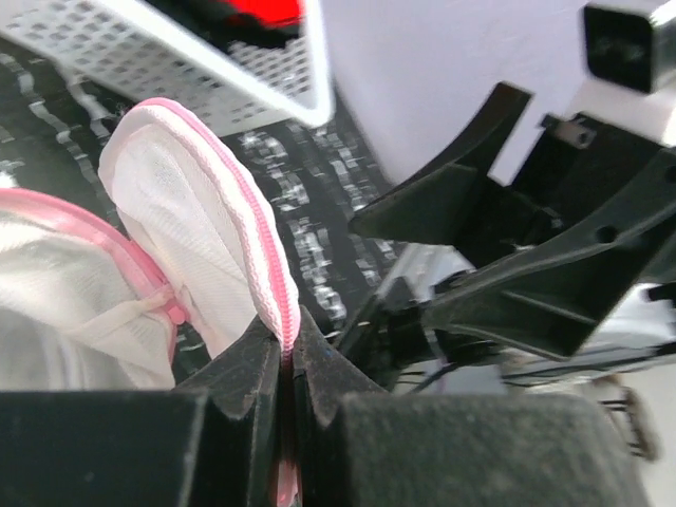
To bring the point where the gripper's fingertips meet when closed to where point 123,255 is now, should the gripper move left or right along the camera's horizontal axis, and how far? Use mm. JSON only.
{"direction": "left", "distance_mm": 81}

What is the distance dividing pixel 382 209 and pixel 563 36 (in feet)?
1.537

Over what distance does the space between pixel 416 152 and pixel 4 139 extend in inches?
22.14

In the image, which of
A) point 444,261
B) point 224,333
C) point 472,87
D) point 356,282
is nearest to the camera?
point 224,333

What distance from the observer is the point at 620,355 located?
588mm

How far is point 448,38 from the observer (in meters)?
0.625

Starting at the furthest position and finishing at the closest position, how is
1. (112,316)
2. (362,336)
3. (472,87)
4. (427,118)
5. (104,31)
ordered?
(427,118), (472,87), (362,336), (104,31), (112,316)

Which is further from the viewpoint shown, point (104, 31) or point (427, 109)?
point (427, 109)

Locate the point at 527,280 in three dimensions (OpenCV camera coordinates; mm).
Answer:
(82, 12, 206)

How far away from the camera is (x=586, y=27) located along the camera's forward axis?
0.236 metres

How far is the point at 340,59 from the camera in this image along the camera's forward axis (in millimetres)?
693

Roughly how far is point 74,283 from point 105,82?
0.185m

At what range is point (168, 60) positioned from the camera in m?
0.287

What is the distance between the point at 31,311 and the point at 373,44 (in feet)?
1.959

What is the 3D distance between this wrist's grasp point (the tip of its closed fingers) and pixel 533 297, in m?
0.119

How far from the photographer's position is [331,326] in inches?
17.84

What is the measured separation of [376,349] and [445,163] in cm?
27.4

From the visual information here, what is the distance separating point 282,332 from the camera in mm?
105

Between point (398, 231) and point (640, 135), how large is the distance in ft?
0.399

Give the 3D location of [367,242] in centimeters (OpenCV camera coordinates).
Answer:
(3.4, -1.3, 56.4)

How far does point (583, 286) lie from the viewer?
0.714ft

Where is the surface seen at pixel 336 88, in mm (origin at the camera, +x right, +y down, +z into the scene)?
(-3, -232, 645)

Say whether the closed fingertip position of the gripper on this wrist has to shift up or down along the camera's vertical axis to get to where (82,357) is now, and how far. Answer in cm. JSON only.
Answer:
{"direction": "down", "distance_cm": 3.6}

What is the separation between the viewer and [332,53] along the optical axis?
69.4 cm

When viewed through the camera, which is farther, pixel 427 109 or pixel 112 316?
pixel 427 109

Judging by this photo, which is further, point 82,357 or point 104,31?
point 104,31

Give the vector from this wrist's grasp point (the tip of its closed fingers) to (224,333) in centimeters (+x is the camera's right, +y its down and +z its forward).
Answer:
(-2.4, 1.0, 1.3)
